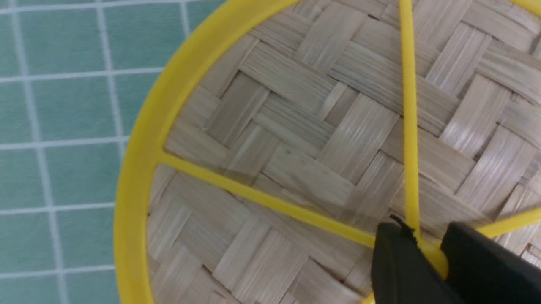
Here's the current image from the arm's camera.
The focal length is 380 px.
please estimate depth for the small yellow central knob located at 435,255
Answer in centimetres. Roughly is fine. The depth is 11 centimetres.
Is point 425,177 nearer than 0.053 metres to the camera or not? No.
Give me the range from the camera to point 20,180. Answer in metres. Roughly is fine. Point 20,180 sits about 0.24 metres away.
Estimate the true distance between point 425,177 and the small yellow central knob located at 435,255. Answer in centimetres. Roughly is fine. Estimated: 2 centimetres.
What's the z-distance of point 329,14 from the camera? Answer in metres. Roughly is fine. The camera is 0.13 metres from point 329,14.
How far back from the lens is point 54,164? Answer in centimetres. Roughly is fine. I'd estimate 24 centimetres.
